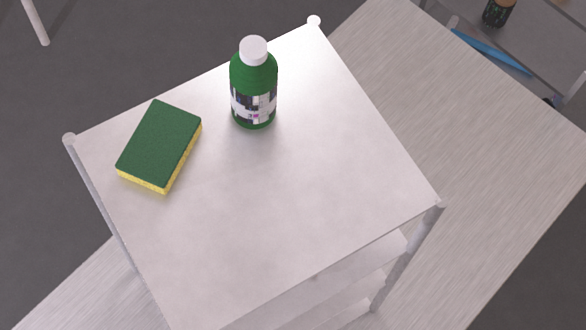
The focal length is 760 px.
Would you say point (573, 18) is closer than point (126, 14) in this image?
Yes

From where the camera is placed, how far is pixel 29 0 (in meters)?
2.205

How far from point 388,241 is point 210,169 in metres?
0.301

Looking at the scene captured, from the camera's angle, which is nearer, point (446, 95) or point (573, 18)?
point (446, 95)

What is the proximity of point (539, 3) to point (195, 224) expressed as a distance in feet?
5.522

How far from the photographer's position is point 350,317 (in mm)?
1376

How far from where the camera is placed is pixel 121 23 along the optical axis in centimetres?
245.8

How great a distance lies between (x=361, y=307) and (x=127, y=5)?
4.951 feet

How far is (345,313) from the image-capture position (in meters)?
1.379

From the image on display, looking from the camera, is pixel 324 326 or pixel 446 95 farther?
pixel 446 95

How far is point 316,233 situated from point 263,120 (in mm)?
147

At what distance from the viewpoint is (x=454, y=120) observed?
1.559 meters

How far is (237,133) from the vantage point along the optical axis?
35.62 inches

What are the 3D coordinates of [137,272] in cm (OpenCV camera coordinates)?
(-28.7, 19.9, 139.9)

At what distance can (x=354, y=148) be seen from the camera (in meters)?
0.904

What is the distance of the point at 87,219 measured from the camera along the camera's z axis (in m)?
2.189

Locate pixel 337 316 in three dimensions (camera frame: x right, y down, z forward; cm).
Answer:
(8.0, 27.5, 137.6)
